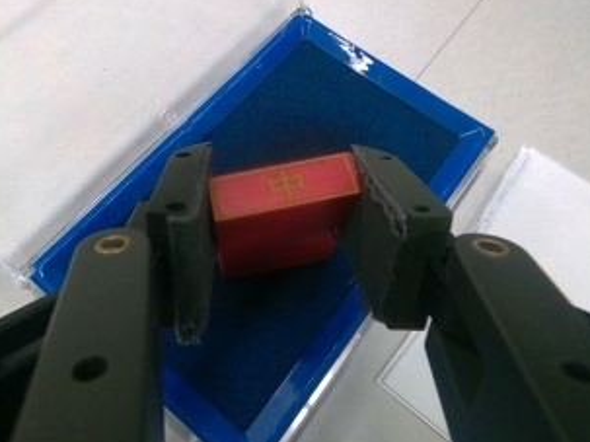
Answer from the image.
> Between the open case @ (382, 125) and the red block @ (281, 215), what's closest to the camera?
It's the red block.
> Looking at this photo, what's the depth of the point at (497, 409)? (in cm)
5.8 cm or so.
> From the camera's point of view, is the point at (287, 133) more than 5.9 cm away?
Yes
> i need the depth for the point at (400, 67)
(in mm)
176 mm, roughly.
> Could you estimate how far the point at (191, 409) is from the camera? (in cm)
The point at (191, 409) sits about 10.7 cm away.
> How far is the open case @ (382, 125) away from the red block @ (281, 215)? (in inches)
About 3.1 in.
